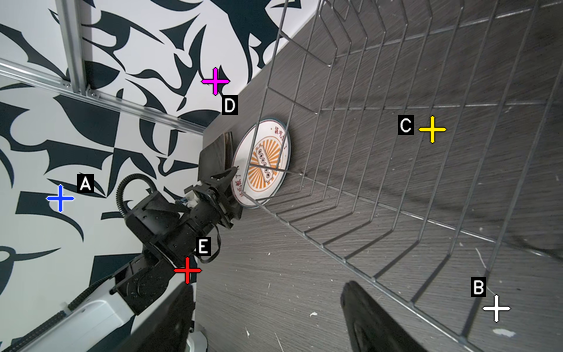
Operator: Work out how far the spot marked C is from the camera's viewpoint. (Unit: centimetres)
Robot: 22.8
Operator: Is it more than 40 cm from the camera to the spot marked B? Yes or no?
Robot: No.
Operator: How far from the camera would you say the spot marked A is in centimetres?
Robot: 57.0
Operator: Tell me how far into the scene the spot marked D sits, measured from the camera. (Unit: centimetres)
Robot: 63.5
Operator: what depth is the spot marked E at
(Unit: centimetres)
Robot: 73.9
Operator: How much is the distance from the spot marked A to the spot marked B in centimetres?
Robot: 89.9
